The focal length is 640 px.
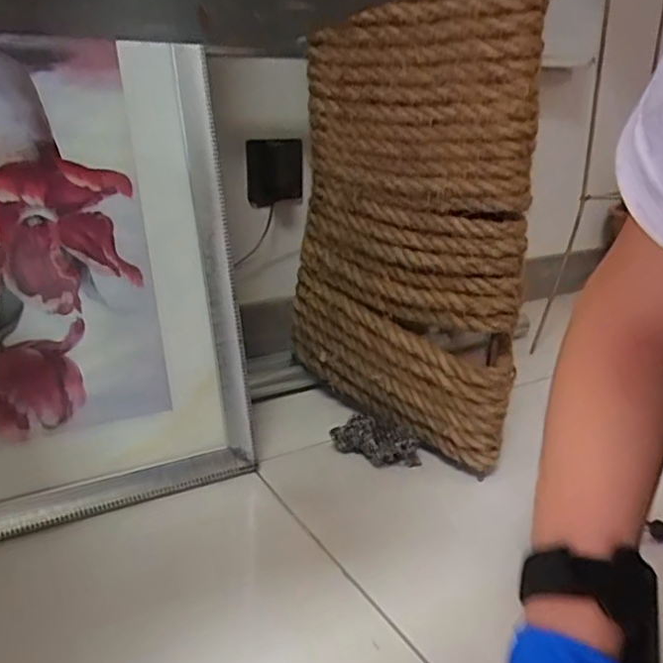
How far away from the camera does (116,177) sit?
2.012 ft

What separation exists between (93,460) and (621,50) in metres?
1.013

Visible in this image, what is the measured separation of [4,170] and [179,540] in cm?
36.9

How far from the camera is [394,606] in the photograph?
497mm

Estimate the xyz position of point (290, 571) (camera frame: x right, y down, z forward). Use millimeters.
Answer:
(-36, 212, 554)

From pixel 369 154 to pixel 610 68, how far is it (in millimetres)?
586

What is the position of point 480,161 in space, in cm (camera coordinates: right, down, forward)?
(14.1, -16.1, 60.7)

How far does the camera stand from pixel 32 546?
572 mm

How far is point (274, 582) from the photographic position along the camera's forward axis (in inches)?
21.40

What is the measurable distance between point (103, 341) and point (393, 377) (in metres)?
0.311

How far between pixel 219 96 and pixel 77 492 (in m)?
0.480

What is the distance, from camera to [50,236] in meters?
0.590

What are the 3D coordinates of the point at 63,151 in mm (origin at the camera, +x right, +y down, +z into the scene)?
(-242, -163, 581)

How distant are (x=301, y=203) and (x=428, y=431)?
458 millimetres

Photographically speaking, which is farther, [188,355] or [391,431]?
[188,355]

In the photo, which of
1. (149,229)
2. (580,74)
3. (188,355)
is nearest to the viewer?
(149,229)

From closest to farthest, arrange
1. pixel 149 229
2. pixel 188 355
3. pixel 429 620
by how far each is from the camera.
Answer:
pixel 429 620, pixel 149 229, pixel 188 355

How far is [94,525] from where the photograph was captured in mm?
602

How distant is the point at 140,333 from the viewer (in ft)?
2.032

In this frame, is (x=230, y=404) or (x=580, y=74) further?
(x=580, y=74)

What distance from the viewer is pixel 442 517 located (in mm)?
600

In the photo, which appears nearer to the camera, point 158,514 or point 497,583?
point 497,583

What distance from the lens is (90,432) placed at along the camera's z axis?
2.024 feet
